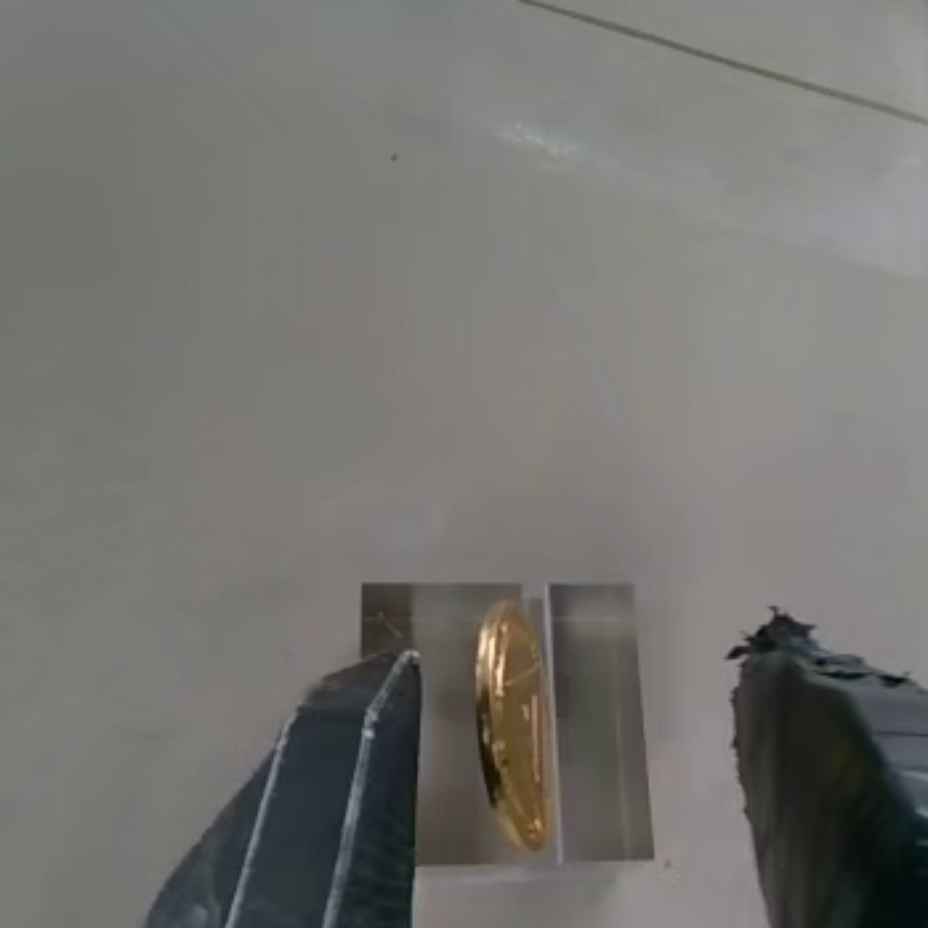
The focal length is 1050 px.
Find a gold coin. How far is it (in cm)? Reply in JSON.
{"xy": [509, 650], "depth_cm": 12.9}
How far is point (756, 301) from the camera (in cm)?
17.0
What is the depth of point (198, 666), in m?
0.13
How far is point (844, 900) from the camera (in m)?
0.07
